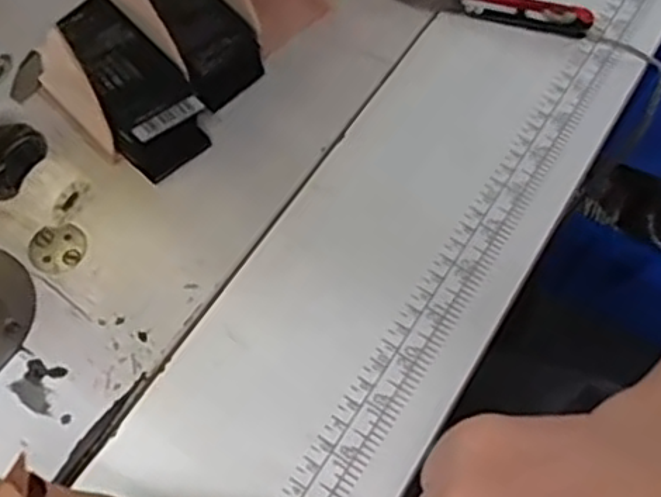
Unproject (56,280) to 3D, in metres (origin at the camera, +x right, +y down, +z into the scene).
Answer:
(-0.121, 0.014, 0.373)

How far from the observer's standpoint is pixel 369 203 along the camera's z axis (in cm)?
40.1

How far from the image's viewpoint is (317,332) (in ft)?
1.209

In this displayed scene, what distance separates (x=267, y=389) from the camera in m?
0.357

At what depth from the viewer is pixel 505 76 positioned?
0.429 m

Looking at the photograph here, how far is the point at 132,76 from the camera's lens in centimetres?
38.4

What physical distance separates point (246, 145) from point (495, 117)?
126 mm

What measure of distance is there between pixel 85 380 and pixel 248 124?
145mm

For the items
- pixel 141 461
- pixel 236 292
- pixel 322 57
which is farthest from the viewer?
pixel 322 57

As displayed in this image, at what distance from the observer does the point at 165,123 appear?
370mm

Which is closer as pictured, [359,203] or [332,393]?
[332,393]

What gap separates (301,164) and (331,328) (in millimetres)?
87

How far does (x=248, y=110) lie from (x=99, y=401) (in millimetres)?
157

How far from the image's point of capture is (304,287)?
0.378 meters

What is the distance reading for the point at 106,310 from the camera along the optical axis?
1.210 ft

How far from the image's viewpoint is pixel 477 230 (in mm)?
394

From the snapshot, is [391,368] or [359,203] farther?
[359,203]

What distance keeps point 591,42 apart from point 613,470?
0.255m

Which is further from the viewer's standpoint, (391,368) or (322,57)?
(322,57)

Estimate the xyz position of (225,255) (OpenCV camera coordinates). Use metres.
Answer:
(-0.048, 0.003, 0.383)

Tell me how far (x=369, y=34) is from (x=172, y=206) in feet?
0.470

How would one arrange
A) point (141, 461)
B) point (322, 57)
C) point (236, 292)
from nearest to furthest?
1. point (141, 461)
2. point (236, 292)
3. point (322, 57)

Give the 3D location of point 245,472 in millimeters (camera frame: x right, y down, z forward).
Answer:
(-34, 89, 342)
